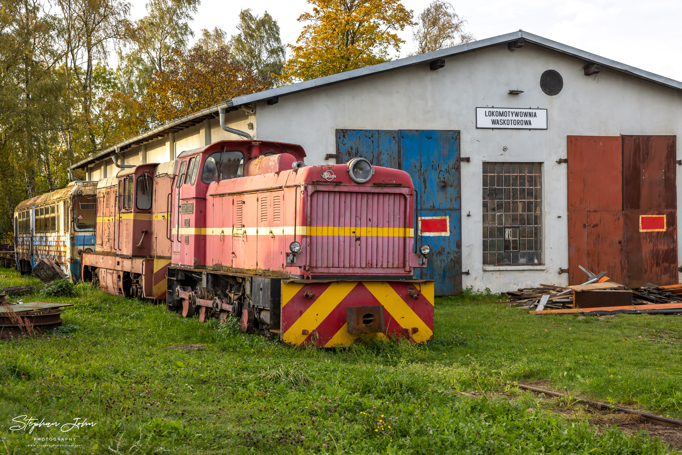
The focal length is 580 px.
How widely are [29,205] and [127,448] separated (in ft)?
73.5

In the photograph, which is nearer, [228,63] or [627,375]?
[627,375]

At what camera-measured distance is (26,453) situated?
132 inches

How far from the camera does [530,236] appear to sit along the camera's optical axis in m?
14.3

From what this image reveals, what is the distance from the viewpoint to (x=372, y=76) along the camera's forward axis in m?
13.4

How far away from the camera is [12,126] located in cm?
2298

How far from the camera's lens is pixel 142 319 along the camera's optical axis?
32.1 feet

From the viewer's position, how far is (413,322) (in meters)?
7.78

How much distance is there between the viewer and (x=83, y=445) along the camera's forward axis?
3578 millimetres

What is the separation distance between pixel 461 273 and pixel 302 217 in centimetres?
721

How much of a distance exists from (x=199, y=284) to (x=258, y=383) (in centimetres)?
476

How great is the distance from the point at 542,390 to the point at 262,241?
4333mm

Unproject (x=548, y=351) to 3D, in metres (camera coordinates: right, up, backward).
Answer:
(2.70, -1.61, -7.56)

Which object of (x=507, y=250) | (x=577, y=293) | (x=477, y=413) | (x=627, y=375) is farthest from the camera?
(x=507, y=250)

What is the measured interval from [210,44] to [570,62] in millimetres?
31668

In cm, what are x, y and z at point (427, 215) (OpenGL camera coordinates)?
(202, 29, -1357)

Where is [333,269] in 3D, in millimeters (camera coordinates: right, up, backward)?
(-97, -557, -7672)

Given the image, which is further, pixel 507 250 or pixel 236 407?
pixel 507 250

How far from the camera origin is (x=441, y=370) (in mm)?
6133

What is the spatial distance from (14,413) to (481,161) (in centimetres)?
1172

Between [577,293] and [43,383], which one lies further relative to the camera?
[577,293]

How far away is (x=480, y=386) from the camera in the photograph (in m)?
5.67

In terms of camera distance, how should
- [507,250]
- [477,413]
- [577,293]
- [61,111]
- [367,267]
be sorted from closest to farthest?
[477,413], [367,267], [577,293], [507,250], [61,111]
